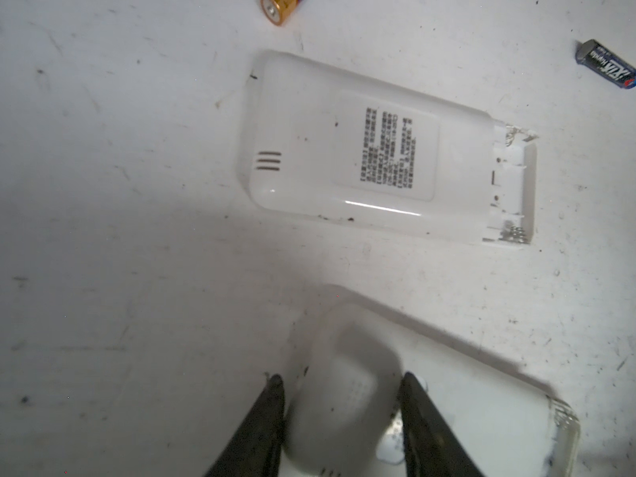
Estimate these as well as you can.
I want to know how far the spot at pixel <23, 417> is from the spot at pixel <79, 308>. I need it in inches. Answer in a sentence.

The straight-line distance between the spot at pixel <23, 417> and the spot at pixel <79, 308> is 1.3 inches.

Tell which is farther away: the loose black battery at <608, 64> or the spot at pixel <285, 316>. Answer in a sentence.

In terms of distance to the camera, between the loose black battery at <608, 64> and the spot at pixel <285, 316> the larger belongs to the loose black battery at <608, 64>.

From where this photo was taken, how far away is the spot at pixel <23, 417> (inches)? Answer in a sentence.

The spot at pixel <23, 417> sits 3.5 inches from the camera.

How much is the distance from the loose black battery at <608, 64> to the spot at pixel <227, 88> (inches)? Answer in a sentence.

The distance separating the loose black battery at <608, 64> and the spot at pixel <227, 88> is roughly 8.0 inches.

